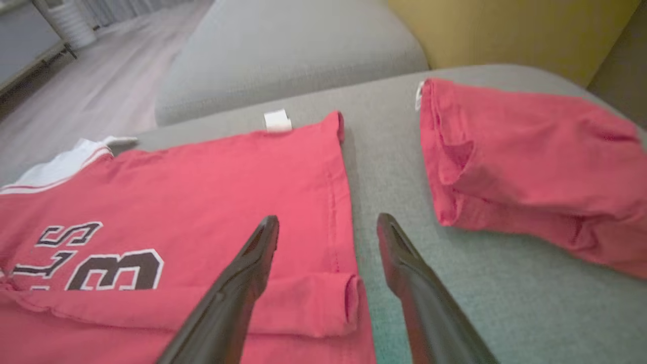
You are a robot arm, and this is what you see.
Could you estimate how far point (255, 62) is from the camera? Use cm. ~45.9 cm
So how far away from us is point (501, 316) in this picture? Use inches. ~5.3 in
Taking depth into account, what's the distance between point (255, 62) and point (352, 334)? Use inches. ~19.1 in
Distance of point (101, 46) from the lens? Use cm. ~221.9 cm
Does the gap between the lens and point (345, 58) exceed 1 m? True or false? false
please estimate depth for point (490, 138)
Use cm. ~15.8 cm
